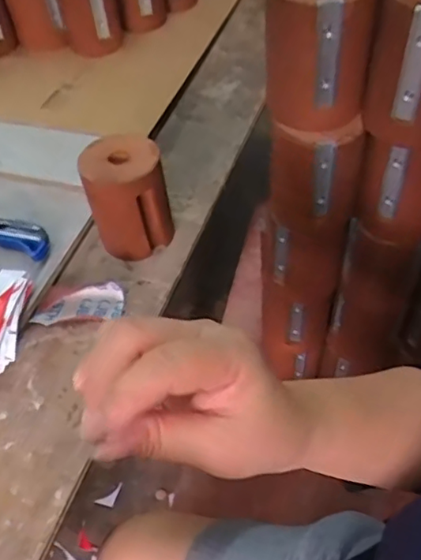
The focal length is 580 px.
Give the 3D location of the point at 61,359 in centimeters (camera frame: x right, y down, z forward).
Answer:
(-14.0, 7.5, 54.7)

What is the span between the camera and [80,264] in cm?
61.7

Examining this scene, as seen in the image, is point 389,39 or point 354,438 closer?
point 354,438

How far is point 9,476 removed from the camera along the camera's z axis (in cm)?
46.1

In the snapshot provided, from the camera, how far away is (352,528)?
0.472 metres

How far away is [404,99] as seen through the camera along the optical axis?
43.0 cm

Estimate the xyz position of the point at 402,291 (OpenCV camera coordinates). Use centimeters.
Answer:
(19.1, 1.2, 56.7)

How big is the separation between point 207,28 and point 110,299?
56.0 cm

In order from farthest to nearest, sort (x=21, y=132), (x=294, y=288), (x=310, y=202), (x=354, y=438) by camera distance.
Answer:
(x=21, y=132) → (x=294, y=288) → (x=310, y=202) → (x=354, y=438)

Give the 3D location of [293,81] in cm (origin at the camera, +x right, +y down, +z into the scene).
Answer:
(6.4, -15.1, 45.9)

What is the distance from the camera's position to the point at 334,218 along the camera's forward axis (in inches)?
20.80

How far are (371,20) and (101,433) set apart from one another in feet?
1.135

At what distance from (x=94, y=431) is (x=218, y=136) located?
0.599 meters

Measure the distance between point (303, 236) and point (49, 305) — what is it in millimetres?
256

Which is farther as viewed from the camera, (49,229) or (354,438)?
(49,229)

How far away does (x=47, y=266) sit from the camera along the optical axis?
588mm

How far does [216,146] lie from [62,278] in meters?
0.270

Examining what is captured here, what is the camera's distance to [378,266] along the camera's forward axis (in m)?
0.549

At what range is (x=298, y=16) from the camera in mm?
417

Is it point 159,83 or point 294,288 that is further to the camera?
point 159,83

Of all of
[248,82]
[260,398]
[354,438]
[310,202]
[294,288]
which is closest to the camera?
[260,398]

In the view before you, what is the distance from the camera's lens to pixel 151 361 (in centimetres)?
21.3

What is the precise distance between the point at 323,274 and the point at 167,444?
382 mm
